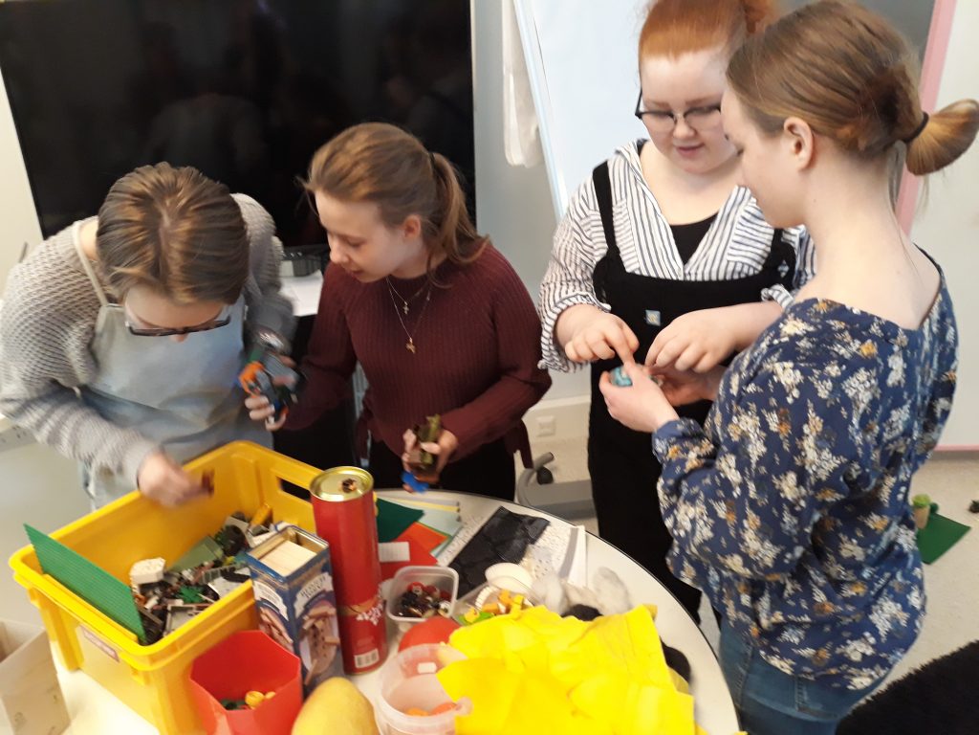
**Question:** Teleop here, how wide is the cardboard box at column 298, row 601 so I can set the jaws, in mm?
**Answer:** I'd estimate 82 mm.

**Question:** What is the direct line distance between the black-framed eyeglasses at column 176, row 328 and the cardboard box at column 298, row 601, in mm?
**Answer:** The distance is about 411 mm.

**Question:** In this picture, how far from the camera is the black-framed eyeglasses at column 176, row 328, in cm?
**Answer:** The black-framed eyeglasses at column 176, row 328 sits about 137.0 cm away.

